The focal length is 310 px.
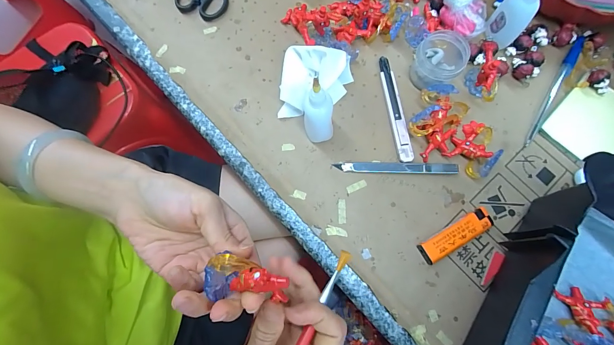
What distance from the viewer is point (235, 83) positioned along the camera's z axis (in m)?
0.37

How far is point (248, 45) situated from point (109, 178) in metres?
0.23

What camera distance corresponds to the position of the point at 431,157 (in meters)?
0.34

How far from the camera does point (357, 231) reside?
1.061 feet

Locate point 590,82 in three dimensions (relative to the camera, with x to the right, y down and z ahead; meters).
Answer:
(0.331, -0.105, 0.358)

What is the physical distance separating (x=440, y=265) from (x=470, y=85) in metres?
0.22

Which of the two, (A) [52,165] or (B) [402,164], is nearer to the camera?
(A) [52,165]

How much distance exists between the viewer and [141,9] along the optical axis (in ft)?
1.31

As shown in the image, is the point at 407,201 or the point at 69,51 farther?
the point at 69,51

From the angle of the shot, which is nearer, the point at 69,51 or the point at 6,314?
the point at 6,314

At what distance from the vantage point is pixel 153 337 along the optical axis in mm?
346

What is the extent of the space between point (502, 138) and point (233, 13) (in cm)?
36.5

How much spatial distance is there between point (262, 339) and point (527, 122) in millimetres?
367

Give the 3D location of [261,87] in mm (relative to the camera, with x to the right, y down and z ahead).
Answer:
(-55, -102, 367)

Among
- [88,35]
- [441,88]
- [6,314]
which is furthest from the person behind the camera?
[88,35]

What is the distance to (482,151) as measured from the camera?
33.1cm

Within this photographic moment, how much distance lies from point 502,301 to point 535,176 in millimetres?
144

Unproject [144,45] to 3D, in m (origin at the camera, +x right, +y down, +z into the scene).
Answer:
(-0.209, -0.164, 0.395)

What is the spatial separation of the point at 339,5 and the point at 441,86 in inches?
6.40

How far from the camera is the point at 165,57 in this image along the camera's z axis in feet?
1.26

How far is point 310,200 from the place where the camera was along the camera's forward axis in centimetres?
33.2

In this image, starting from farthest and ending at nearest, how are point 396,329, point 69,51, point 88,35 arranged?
point 88,35
point 69,51
point 396,329

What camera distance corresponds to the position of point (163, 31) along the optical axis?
1.285 feet
